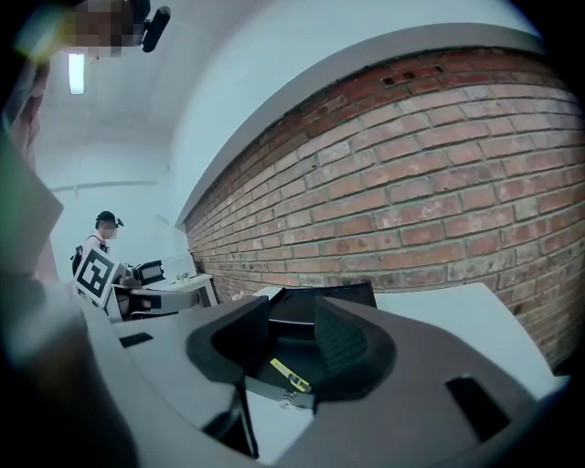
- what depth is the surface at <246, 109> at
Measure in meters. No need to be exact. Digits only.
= 0.41
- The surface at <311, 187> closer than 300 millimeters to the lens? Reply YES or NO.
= NO
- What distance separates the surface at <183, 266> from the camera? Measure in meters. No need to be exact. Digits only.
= 1.08
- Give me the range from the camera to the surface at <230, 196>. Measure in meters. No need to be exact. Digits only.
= 0.77
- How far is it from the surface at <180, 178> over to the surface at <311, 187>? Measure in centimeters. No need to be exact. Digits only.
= 131
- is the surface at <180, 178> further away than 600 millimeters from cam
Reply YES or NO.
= YES
